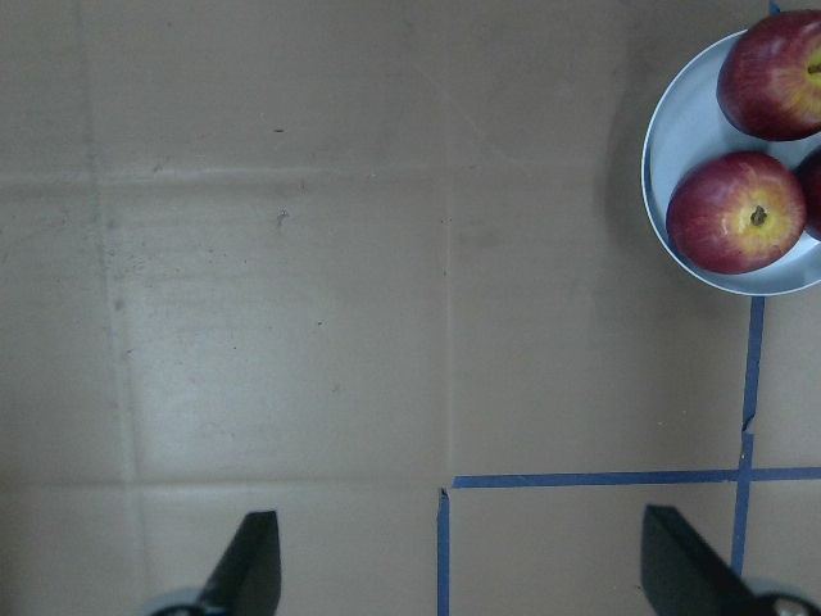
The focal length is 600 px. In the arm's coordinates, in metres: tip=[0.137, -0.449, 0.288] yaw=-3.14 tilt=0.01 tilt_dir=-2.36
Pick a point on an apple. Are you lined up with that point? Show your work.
Apple: at (736, 212)
Spot straight below the gripper: (428, 350)
Offset right in the picture ≈ 0.189 m
Offset up in the picture ≈ 0.094 m
Picture right, in the arm's axes = (cos(yaw), sin(yaw)) = (cos(-3.14), sin(-3.14)) = (-1.000, -0.002)
Picture up, in the arm's axes = (-sin(yaw), cos(yaw)) = (0.002, -1.000)
Move = offset right · picture right + offset up · picture up = 0.189 · (-1.000, -0.002) + 0.094 · (0.002, -1.000) = (-0.189, -0.094) m
Target = tip + move = (0.137, -0.449) + (-0.189, -0.094) = (-0.052, -0.543) m
Length of the move = √((-0.189)² + (-0.094)²) = 0.211 m
Lined up (within 0.02 m)? 0.211 ≥ 0.02, so no
